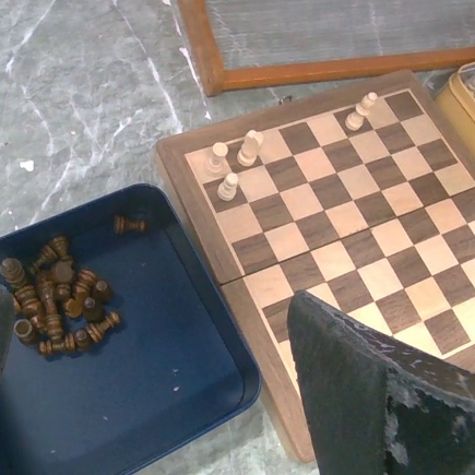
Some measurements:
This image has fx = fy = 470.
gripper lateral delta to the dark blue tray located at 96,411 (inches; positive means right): -2
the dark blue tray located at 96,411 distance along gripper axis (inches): 2
